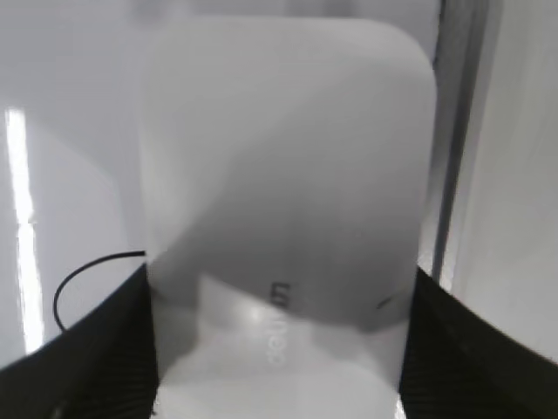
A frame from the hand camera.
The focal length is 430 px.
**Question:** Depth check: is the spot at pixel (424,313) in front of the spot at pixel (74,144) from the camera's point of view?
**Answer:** yes

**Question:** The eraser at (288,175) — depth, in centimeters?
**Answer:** approx. 8.9 cm

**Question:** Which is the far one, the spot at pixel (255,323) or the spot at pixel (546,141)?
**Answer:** the spot at pixel (546,141)

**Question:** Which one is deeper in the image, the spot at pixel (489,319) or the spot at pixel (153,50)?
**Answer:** the spot at pixel (489,319)

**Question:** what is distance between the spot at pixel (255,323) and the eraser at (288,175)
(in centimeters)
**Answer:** approx. 3.6 cm

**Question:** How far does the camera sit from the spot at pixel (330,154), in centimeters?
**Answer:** approx. 8.8 cm

